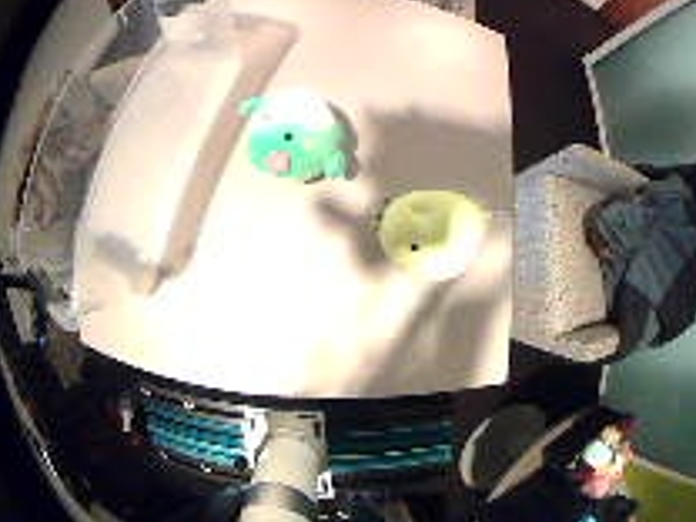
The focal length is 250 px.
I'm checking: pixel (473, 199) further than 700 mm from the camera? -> No.
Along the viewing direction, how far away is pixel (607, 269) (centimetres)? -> 67.8 cm.
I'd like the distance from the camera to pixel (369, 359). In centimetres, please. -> 36.4 cm.
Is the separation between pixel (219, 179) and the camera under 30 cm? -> No.
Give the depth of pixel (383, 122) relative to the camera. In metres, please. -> 0.382 m.
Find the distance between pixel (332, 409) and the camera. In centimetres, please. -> 40.4 cm.
